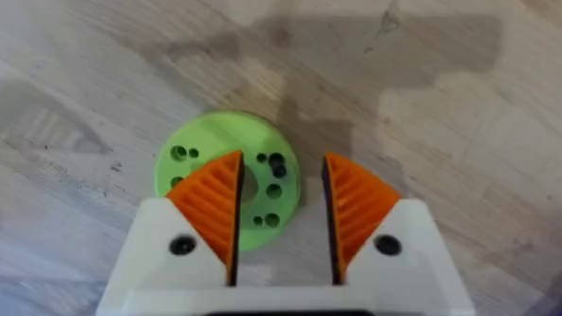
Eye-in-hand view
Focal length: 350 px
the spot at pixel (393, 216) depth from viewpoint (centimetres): 13
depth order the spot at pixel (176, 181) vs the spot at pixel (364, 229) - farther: spot at pixel (176, 181)
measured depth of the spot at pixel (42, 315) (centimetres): 26
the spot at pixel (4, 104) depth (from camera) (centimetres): 21
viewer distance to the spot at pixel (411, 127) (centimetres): 22
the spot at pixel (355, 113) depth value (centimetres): 21
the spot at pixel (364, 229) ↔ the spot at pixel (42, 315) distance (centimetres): 27
